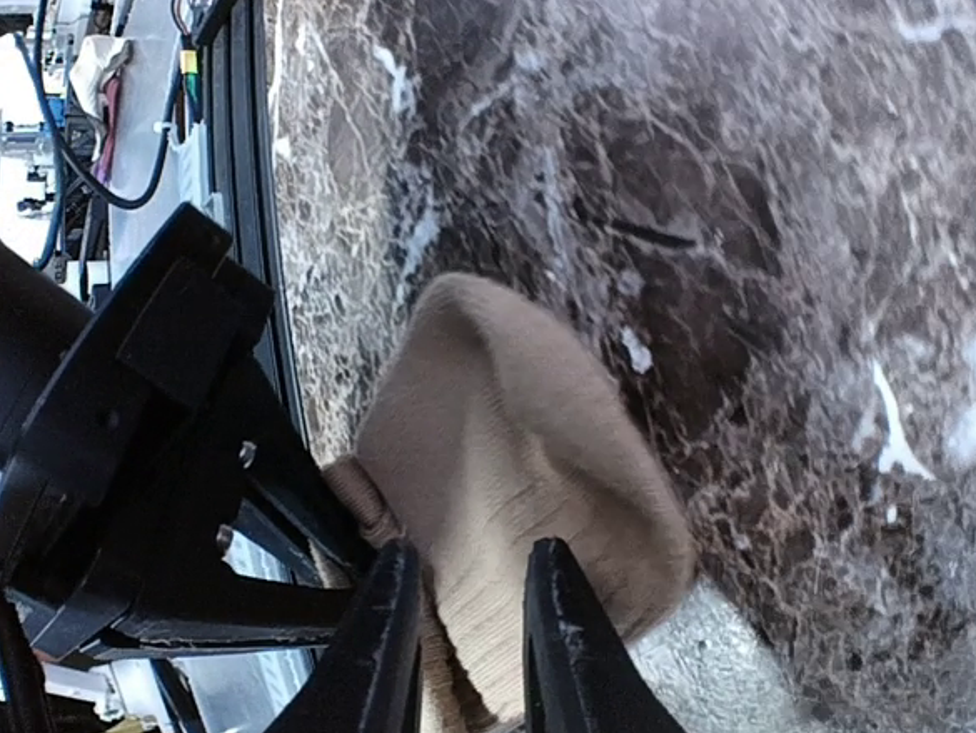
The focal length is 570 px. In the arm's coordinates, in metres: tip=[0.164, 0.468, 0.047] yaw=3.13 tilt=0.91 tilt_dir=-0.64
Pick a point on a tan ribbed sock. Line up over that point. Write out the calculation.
Tan ribbed sock: pixel (499, 443)
Spot straight below the gripper: (605, 514)
Gap right in the picture ≈ -0.025 m
Gap up in the picture ≈ 0.010 m
Picture right, in the arm's axes = (cos(yaw), sin(yaw)) = (cos(3.13), sin(3.13)) = (-1.000, 0.012)
Picture up, in the arm's axes = (-sin(yaw), cos(yaw)) = (-0.012, -1.000)
Move = gap right × picture right + gap up × picture up = -0.025 × (-1.000, 0.012) + 0.010 × (-0.012, -1.000) = (0.025, -0.010) m
Target = tip + move = (0.164, 0.468) + (0.025, -0.010) = (0.189, 0.458) m
Distance to move = √(0.025² + (-0.010)²) = 0.027 m
Lined up before the move (within 0.02 m)? 0.027 ≥ 0.02, so no
